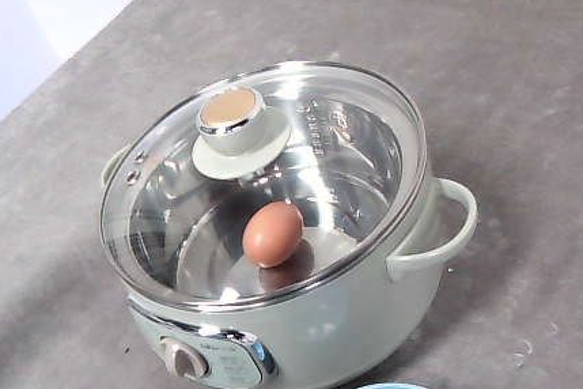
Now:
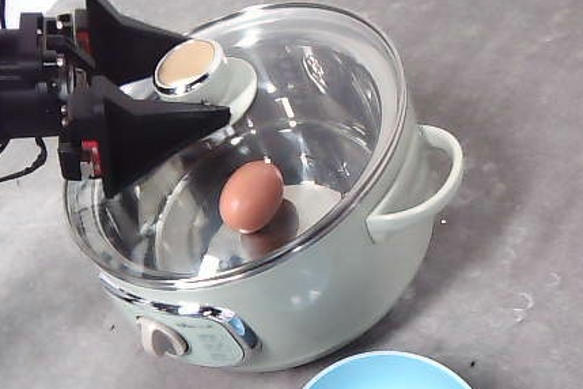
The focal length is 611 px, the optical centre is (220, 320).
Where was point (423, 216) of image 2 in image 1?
[437, 261]
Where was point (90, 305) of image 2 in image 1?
[106, 327]
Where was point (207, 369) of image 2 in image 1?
out of view
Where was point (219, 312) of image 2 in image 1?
[242, 335]
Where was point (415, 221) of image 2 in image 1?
[429, 264]
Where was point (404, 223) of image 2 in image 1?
[420, 265]
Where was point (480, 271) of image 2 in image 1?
[483, 317]
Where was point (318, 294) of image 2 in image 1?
[333, 328]
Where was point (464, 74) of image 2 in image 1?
[471, 137]
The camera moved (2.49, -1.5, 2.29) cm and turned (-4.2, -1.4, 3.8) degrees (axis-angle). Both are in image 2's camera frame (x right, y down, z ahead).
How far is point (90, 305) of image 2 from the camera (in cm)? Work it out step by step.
In image 1: (106, 327)
Lens distortion: small
Without the rotation = (106, 327) rotated by (4.2, 1.4, -3.8) degrees = (120, 289)
Disparity in x = 120 − 90 = 30 px
Pixels from centre = 120 − 220 = -100 px
Depth = (focal length × move right − pixels from centre × move ahead) / disparity = (611 × 2.49 − (-100) × 2.29) / 30 = (1521.39 − (-229)) / 30 = 1750.39 / 30 = 58.3 cm
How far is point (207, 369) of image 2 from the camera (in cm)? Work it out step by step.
In image 1: out of view, so can't triangulate
Depth by eye ≈ 49.0 cm
